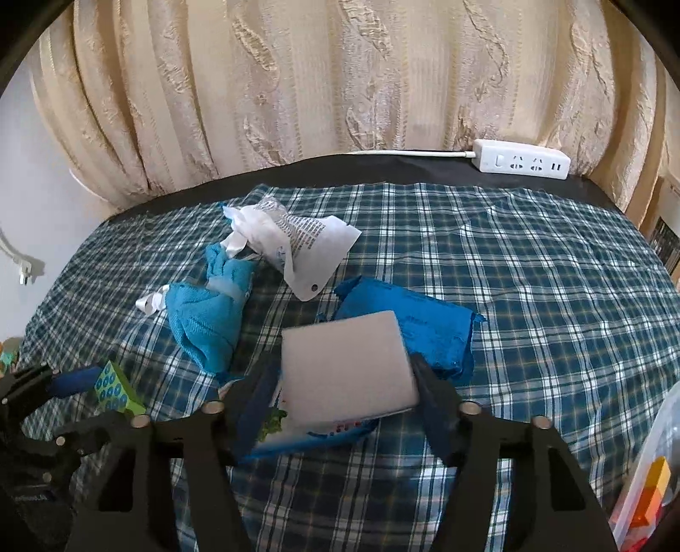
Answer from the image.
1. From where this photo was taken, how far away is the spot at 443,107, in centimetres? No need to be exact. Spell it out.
Twenty-eight centimetres.
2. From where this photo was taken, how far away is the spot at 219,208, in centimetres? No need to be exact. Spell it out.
Thirty-four centimetres.
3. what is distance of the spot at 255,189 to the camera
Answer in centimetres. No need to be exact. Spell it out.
Thirty-two centimetres.
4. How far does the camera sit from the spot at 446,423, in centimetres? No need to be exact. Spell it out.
Seven centimetres.
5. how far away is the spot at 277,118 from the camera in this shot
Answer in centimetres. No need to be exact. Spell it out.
Thirty-three centimetres.
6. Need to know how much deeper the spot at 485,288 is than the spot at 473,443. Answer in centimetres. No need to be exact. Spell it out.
Twelve centimetres.
